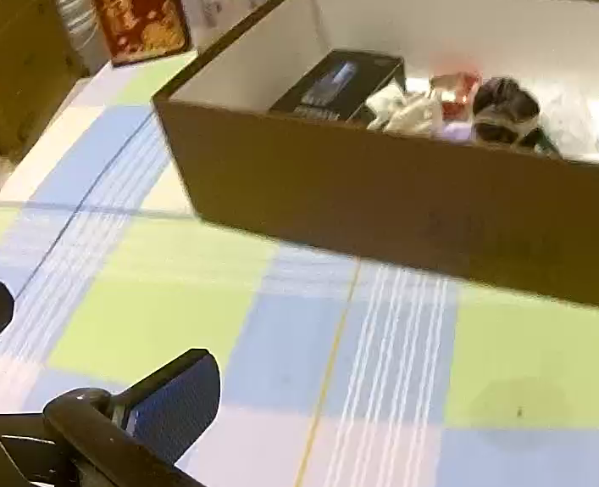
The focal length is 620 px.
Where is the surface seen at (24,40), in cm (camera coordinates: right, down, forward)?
(-67.4, -46.1, 136.2)

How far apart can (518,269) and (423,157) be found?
0.332ft

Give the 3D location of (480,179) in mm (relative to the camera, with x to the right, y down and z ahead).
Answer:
(105, -37, 357)

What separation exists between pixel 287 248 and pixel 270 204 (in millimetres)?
40

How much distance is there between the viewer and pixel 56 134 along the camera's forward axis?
0.708m

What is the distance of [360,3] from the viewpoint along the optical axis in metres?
0.594

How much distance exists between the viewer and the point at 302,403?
38.7 centimetres

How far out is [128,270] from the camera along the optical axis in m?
0.514

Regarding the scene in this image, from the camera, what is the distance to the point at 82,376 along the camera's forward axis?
1.442 ft

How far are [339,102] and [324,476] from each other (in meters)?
0.322

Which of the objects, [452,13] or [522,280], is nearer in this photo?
[522,280]

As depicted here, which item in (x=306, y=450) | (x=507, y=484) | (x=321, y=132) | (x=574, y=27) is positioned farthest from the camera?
(x=574, y=27)

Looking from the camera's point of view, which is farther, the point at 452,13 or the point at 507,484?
the point at 452,13

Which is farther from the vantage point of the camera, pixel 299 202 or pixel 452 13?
pixel 452 13

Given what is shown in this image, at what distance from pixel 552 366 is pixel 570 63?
0.989 feet

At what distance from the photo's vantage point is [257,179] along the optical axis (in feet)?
1.515

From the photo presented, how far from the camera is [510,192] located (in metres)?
0.353

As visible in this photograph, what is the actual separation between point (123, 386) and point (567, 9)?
46.8cm

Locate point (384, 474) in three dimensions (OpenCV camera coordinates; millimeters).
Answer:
(43, 130, 337)

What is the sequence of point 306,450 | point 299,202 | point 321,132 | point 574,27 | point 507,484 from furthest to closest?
point 574,27 → point 299,202 → point 321,132 → point 306,450 → point 507,484

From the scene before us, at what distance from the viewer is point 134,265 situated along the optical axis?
517 millimetres

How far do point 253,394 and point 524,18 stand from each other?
0.392m

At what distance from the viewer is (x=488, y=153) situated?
34.0cm
